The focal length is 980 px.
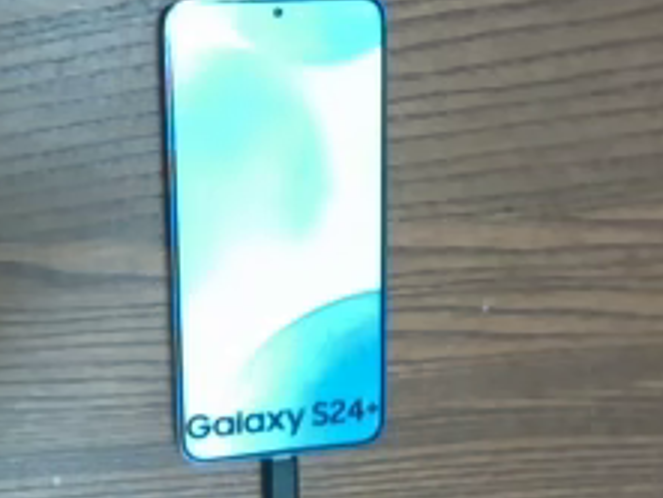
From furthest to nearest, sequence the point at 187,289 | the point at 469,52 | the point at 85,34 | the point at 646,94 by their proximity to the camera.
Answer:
the point at 646,94 → the point at 469,52 → the point at 187,289 → the point at 85,34

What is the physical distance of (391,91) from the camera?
350 millimetres

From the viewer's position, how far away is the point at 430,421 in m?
0.38

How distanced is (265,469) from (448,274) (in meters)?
0.10

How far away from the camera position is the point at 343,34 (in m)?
0.33

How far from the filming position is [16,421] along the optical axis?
320 mm

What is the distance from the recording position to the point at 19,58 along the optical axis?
0.979 ft

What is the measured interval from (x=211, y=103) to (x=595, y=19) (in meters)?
0.15

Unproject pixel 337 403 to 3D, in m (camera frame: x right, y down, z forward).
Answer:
(0.001, 0.054, 0.354)

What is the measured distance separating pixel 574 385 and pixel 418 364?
0.07 meters

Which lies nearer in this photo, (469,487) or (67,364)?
(67,364)

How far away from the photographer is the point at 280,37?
32.2 centimetres

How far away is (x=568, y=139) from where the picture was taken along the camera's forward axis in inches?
14.97

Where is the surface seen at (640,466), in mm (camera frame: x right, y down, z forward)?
(118, 86, 421)

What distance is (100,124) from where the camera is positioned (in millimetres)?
313

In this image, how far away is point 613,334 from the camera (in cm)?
40.4

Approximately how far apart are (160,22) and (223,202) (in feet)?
0.20

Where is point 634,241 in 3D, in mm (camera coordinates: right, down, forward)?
(110, -3, 400)

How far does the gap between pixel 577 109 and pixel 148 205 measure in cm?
16.2

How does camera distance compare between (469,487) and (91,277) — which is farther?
(469,487)

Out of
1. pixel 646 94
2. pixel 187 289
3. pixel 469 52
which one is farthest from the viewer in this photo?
pixel 646 94

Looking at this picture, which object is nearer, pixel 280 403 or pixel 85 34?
pixel 85 34

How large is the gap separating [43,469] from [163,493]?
45 mm
